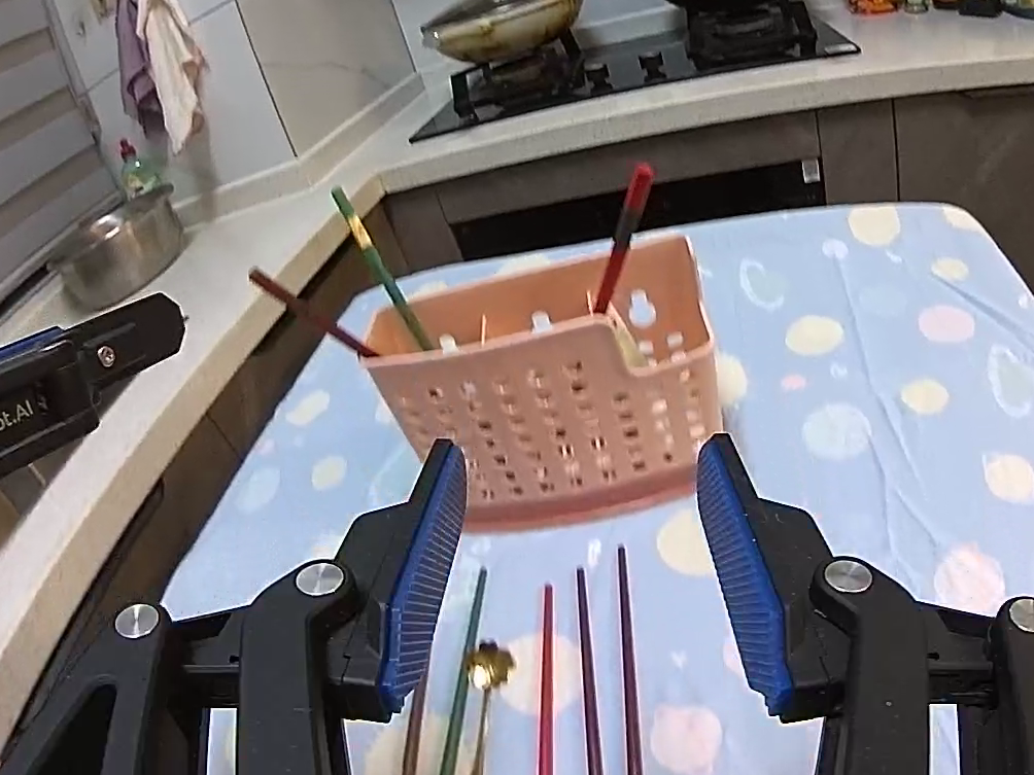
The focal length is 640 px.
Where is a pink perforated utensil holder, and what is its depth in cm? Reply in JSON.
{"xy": [567, 431], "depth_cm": 34.7}
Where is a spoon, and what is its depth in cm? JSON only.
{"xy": [487, 663], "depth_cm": 30.1}
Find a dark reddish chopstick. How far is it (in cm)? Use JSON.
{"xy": [590, 696], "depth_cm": 28.0}
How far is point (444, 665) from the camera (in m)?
0.31
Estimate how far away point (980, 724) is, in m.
0.06
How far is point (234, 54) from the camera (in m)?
0.89
